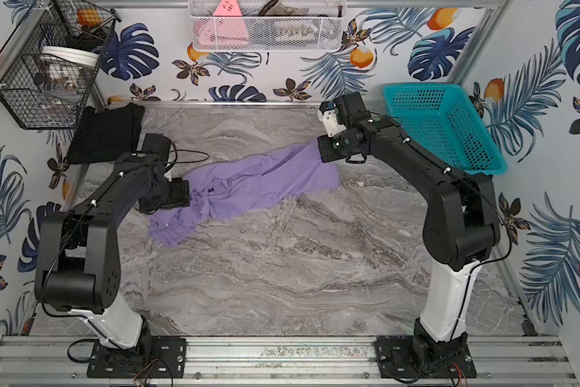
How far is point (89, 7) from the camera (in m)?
0.944
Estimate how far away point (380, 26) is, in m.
1.044
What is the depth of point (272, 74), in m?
1.190
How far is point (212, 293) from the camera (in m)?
0.850
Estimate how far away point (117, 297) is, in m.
0.513
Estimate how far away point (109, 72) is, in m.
1.185
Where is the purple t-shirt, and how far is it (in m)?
(218, 190), 1.020 m
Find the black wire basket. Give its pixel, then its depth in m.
(43, 81), 0.948 m
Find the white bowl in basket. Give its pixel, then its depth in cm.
(74, 56), 81.4 cm
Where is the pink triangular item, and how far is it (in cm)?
(227, 28), 88.3 cm
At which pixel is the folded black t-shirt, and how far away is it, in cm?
(116, 127), 113.8 cm
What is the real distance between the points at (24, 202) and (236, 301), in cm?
56.4
